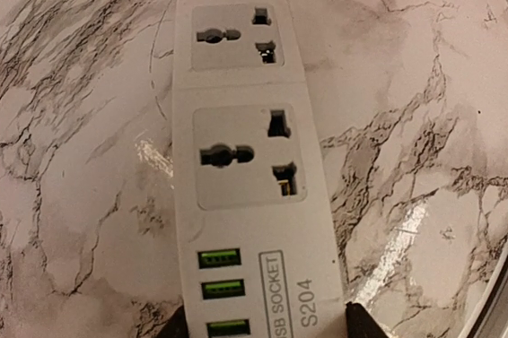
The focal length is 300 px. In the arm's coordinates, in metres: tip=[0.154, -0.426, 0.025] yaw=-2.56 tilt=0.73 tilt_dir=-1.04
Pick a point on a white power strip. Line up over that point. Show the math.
White power strip: pixel (259, 261)
Going straight down, the gripper lands at: (271, 321)
Offset right in the picture: about -0.004 m
Offset up in the picture: about 0.022 m
Picture right, in the arm's axes = (cos(yaw), sin(yaw)) = (cos(-2.56), sin(-2.56)) = (-0.836, -0.549)
Picture up, in the arm's axes = (-sin(yaw), cos(yaw)) = (0.549, -0.836)
Move = offset right * picture right + offset up * picture up = -0.004 * (-0.836, -0.549) + 0.022 * (0.549, -0.836) = (0.015, -0.016) m
Target = tip + move = (0.154, -0.426) + (0.015, -0.016) = (0.169, -0.442) m
Distance to move = sqrt(0.015^2 + (-0.016)^2) = 0.022 m
Lined up before moving (within 0.02 m)? 0.022 >= 0.02, so no
